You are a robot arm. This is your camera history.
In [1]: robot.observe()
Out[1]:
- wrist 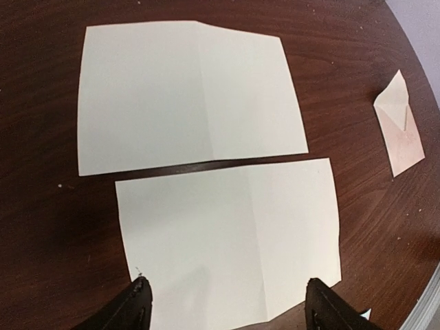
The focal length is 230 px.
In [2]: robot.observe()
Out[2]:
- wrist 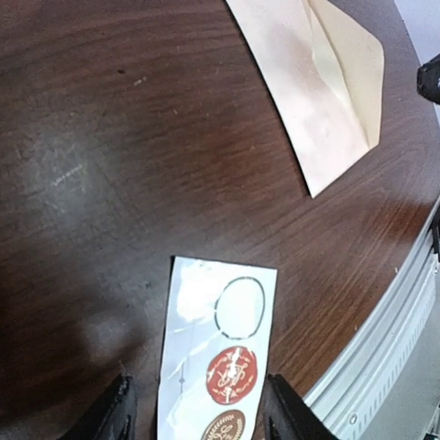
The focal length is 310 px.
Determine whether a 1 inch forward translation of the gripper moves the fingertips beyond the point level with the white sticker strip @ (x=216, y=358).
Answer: nope
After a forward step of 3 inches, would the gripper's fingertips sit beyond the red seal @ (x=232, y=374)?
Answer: yep
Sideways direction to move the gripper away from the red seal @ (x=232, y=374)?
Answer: left
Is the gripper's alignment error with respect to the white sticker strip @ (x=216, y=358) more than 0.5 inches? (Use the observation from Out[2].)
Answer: yep
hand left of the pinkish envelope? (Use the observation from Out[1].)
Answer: yep
